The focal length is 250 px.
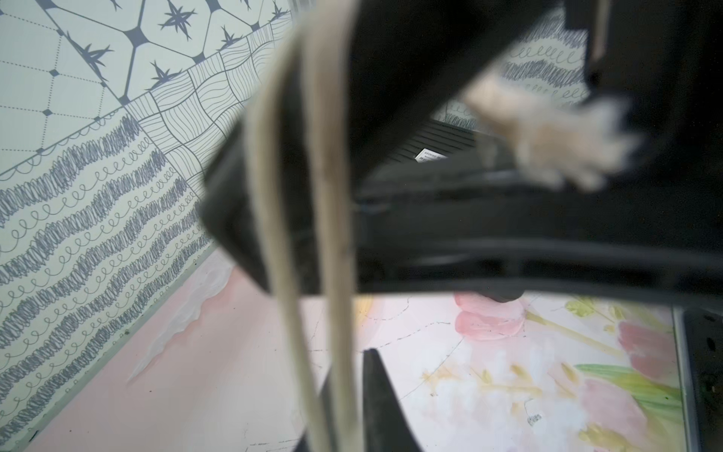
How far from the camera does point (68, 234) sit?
35.0 cm

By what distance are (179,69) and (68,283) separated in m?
0.34

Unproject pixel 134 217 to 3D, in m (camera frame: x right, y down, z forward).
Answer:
(-0.361, -0.003, 0.412)

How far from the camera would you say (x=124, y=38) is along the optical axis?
340mm

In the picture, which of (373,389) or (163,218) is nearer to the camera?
(373,389)

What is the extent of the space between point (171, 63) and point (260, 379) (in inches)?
18.43

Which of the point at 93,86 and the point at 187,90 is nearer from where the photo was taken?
the point at 93,86

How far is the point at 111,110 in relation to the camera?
0.35 metres

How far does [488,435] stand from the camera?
29.5 cm

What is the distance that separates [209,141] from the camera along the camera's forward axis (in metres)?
0.48

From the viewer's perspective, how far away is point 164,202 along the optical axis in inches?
17.47

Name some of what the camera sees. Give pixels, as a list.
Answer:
- drawstring cord (333,195)

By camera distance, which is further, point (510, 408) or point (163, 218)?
point (163, 218)

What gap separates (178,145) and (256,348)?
0.34m

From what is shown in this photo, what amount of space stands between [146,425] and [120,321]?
0.18m

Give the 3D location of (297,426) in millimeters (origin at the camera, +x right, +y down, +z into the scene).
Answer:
(-77, 249, 326)

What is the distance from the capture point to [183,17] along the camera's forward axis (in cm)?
39.2

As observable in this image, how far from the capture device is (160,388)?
37.6 cm
